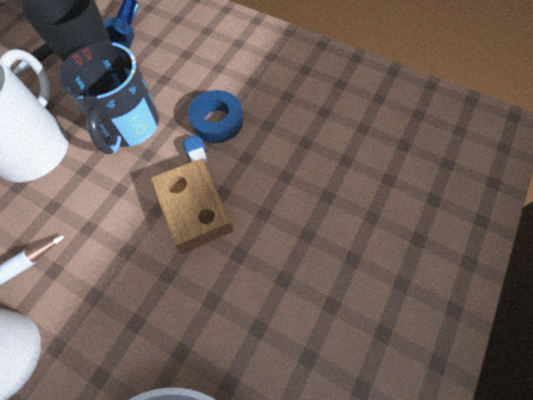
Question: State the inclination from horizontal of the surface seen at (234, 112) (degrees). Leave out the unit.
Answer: 0

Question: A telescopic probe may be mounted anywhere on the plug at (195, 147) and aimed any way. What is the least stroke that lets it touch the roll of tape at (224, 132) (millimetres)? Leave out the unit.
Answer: 3

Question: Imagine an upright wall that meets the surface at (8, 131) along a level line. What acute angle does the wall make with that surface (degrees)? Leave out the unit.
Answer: 0

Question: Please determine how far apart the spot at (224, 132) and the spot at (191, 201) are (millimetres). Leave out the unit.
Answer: 92

